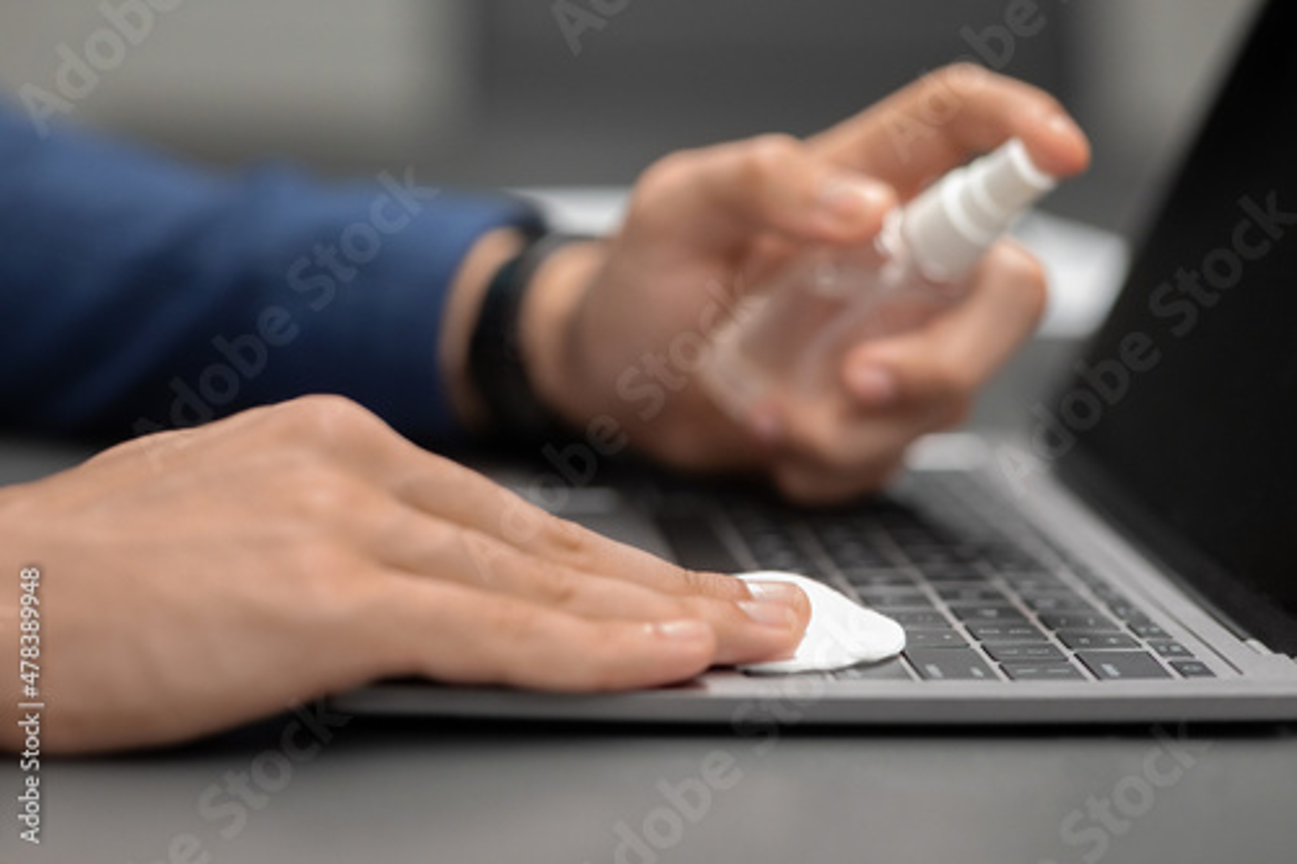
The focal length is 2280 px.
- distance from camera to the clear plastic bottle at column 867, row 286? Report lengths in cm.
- Around 65.0 centimetres.
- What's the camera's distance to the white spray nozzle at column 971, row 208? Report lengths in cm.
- It's roughly 60.0 centimetres from the lens.
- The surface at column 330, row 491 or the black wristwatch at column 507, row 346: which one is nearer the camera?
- That's the surface at column 330, row 491.
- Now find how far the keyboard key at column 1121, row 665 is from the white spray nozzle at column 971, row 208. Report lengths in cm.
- I get 15.3 centimetres.
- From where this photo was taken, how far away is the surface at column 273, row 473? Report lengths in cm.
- I'd estimate 47.8 centimetres.
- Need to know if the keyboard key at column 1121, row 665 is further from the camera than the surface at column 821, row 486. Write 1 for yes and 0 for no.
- 0
